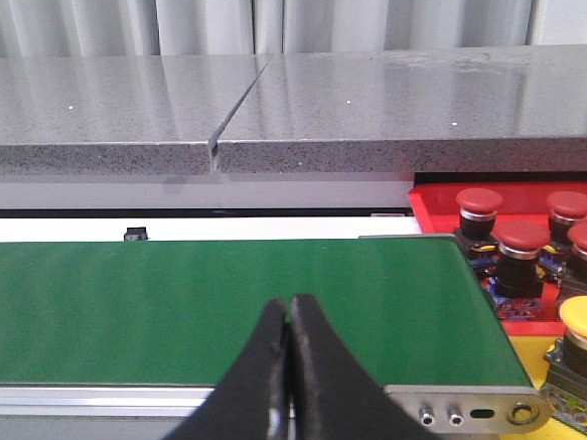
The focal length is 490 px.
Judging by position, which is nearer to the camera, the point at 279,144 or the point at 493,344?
the point at 493,344

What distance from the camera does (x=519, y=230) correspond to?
37.3cm

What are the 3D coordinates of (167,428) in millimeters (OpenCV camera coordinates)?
(-67, 111, 270)

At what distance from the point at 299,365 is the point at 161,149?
1.581 ft

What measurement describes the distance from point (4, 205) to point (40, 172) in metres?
0.085

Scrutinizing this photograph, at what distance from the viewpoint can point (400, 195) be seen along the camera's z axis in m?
0.564

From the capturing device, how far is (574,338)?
11.37 inches

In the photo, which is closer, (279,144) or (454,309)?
(454,309)

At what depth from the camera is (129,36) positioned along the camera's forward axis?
1.102 metres

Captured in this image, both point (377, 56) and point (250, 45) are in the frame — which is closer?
point (377, 56)

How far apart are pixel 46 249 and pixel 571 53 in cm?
93.3

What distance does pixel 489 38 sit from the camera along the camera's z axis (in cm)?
108.1

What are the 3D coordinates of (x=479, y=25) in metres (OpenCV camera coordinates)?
(0.403, -0.421, 1.073)

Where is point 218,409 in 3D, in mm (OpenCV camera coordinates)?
(-11, 27, 71)

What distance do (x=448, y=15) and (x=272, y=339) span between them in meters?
1.105

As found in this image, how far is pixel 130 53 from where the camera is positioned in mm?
1128

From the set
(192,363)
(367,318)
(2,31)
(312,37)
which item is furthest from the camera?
(2,31)

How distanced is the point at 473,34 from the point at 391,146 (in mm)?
709

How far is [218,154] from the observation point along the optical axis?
53.6 cm

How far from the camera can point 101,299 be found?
12.89 inches

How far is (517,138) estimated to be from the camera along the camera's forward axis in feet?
1.668

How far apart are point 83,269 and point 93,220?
0.243 metres

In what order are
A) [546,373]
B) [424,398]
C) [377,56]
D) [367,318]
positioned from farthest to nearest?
[377,56]
[546,373]
[367,318]
[424,398]
